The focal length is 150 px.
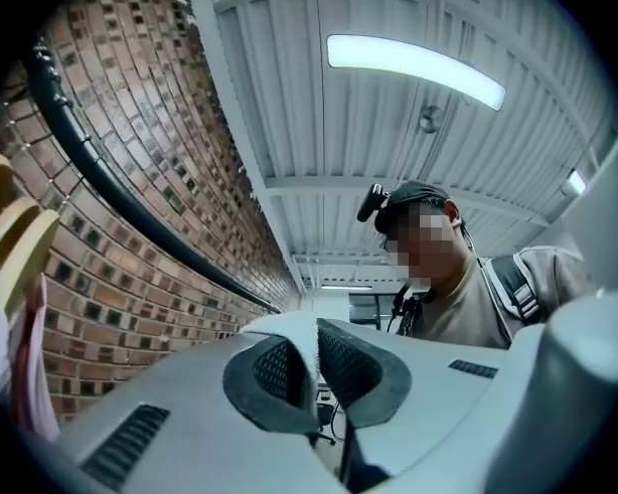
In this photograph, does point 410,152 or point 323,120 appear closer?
point 323,120

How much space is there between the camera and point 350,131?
1.124 meters

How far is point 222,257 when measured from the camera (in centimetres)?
85.8

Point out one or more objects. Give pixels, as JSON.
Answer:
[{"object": "rail", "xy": [100, 176]}]

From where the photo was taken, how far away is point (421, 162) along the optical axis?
125.7cm

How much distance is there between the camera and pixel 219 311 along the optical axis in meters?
0.804

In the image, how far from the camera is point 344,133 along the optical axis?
115.3 cm

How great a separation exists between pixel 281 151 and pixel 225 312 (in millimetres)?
1483

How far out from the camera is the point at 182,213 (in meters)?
0.546

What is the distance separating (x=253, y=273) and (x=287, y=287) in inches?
53.25

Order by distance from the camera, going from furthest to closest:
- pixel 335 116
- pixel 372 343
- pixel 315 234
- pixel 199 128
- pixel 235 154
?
1. pixel 315 234
2. pixel 335 116
3. pixel 235 154
4. pixel 199 128
5. pixel 372 343

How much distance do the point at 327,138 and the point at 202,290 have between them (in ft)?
4.945

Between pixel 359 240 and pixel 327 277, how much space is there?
1.805m

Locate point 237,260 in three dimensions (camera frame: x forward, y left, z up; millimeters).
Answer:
(1018, 509, -93)

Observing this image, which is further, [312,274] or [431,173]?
[312,274]

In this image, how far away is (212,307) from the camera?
74.4 centimetres

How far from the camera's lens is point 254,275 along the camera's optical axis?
4.242ft

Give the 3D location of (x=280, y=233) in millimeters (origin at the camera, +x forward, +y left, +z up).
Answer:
(2056, 393, 180)
